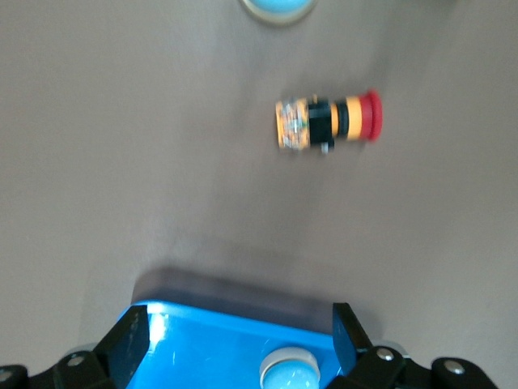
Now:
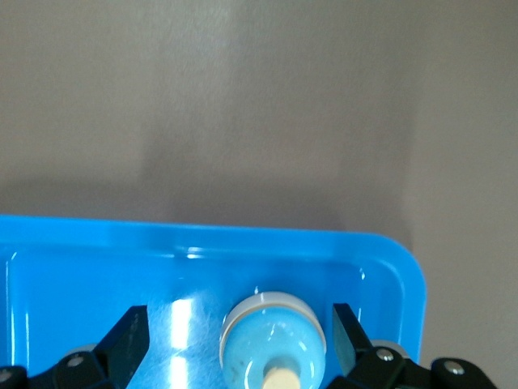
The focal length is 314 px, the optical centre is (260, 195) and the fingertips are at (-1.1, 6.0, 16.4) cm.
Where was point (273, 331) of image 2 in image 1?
[293, 374]
